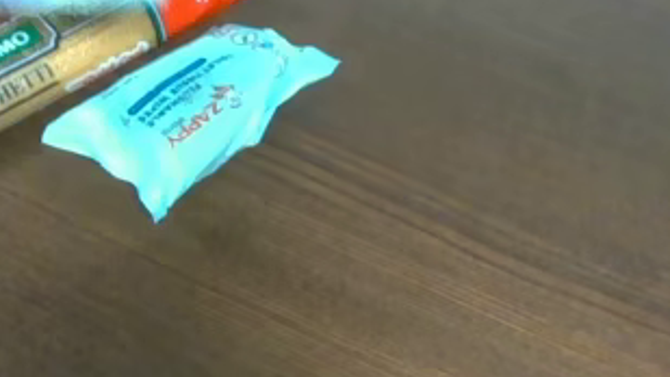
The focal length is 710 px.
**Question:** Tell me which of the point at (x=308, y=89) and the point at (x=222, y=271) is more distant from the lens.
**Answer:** the point at (x=308, y=89)

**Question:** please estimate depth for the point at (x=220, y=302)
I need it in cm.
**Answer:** 30.6 centimetres

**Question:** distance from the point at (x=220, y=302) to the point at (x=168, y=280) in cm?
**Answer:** 2.5 centimetres

